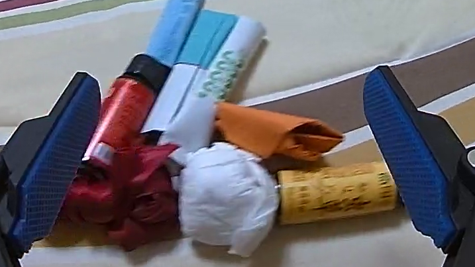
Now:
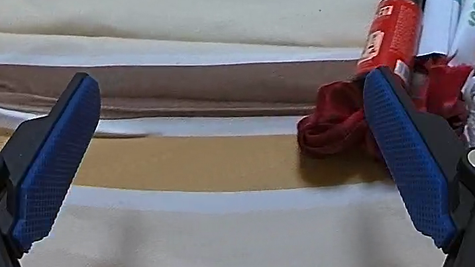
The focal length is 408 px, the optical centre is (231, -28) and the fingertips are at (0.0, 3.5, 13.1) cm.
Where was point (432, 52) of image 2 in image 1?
[153, 129]
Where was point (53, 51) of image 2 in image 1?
out of view
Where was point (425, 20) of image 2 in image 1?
[160, 94]
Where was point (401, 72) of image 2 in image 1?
[101, 154]
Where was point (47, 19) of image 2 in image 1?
out of view
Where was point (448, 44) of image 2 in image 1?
[170, 120]
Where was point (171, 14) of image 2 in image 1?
out of view
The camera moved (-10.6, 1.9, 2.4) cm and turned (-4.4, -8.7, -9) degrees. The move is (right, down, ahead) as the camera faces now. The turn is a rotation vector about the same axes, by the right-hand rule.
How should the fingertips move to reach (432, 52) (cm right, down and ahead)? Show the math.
In image 1: (153, 129)
Lens distortion: too large to triangulate
Estimated depth ≈ 16.0 cm
Right of the camera ≈ 8.8 cm
Down from the camera ≈ 3.5 cm
From the fingertips = (right, down, depth) − fingertips = (8.8, 3.5, 16.0) − (0.0, 3.5, 13.1) = (8.8, 0.0, 2.9) cm
Between the fingers? no
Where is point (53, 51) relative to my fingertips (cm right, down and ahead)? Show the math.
In image 1: out of view, so can't triangulate
Estimated depth ≈ 18.2 cm
Right of the camera ≈ -8.6 cm
Down from the camera ≈ 3.8 cm
From the fingertips = (right, down, depth) − fingertips = (-8.6, 3.8, 18.2) − (0.0, 3.5, 13.1) = (-8.6, 0.3, 5.1) cm
Between the fingers? no
